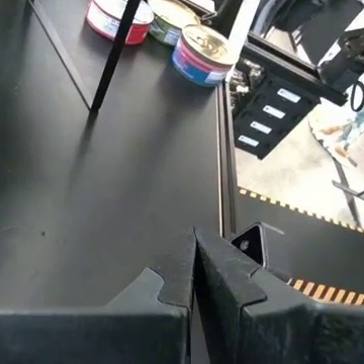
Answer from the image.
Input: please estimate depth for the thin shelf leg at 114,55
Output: 28.3 centimeters
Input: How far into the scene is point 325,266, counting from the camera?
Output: 161.0 centimeters
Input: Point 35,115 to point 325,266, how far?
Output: 162.6 centimeters
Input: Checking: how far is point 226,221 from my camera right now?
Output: 32.5 centimeters
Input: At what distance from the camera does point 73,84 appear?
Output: 34.0 centimeters
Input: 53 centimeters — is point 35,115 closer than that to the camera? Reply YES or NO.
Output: YES
